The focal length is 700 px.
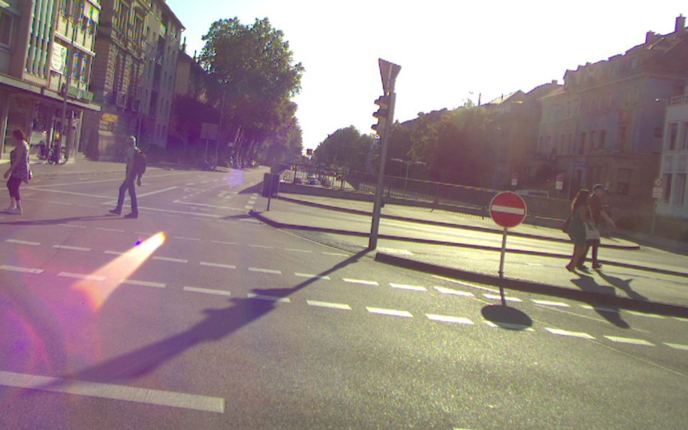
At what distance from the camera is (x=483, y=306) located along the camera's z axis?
954 cm

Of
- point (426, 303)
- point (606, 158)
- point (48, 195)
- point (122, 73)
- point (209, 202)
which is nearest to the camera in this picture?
point (426, 303)

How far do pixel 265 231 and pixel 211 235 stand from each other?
2.64 m

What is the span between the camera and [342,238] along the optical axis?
16821mm

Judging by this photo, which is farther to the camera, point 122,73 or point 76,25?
point 122,73

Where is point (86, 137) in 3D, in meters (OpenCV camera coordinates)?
(-17.92, -5.10, 46.77)

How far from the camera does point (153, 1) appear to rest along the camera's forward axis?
65654 millimetres

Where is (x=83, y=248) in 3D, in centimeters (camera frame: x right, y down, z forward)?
(-368, 46, 963)

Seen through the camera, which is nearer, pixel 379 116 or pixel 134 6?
pixel 379 116

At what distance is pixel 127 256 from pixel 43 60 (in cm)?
2830

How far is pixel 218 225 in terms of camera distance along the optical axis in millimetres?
16336

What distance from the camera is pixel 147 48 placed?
65.6 meters

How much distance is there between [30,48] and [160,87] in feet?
141

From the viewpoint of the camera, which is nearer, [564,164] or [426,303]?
[426,303]

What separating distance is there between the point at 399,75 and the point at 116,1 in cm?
3874

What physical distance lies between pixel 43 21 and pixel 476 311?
30.8 meters

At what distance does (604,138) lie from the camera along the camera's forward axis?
70.3 metres

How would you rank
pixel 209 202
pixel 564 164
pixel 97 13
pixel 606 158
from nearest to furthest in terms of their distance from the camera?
pixel 209 202 → pixel 97 13 → pixel 606 158 → pixel 564 164

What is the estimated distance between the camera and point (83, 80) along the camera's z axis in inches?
1648

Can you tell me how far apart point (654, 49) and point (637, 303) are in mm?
60855

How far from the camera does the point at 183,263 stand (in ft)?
31.6

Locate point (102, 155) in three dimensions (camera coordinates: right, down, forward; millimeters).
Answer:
(-17316, -4019, 48391)

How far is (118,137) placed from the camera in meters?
52.8
